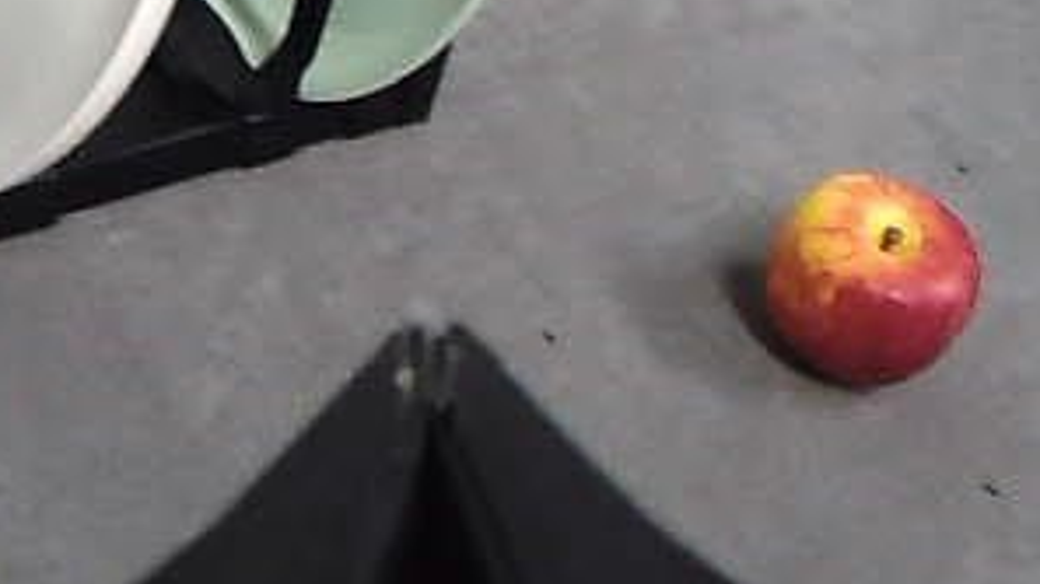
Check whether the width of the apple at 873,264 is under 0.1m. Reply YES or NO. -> YES.
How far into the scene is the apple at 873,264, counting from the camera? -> About 55.5cm.
